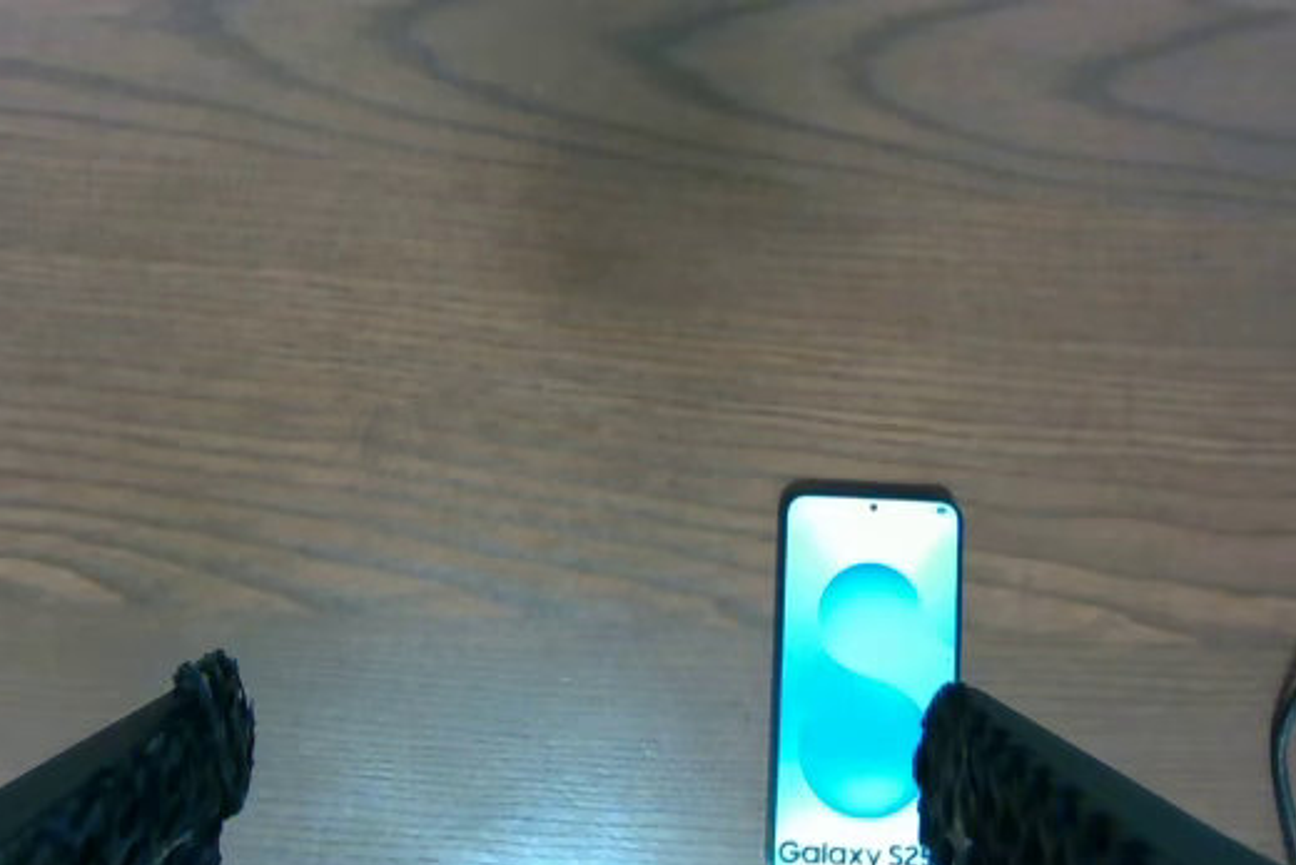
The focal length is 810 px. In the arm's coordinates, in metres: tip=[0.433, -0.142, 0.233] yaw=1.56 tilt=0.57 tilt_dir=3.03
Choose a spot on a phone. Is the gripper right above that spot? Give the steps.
Phone: at (868, 534)
Going straight down, the gripper lands at: (541, 598)
Offset right in the picture: about 0.133 m
Offset up in the picture: about 0.026 m
Picture right, in the arm's axes = (cos(yaw), sin(yaw)) = (cos(1.56), sin(1.56)) = (0.011, 1.000)
Picture up, in the arm's axes = (-sin(yaw), cos(yaw)) = (-1.000, 0.011)
Move = offset right * picture right + offset up * picture up = 0.133 * (0.011, 1.000) + 0.026 * (-1.000, 0.011) = (-0.025, 0.133) m
New position = tip + move = (0.433, -0.142) + (-0.025, 0.133) = (0.408, -0.009) m
Distance to move = sqrt((-0.025)^2 + 0.133^2) = 0.135 m
Lined up (within 0.02 m)? 0.135 >= 0.02, so no
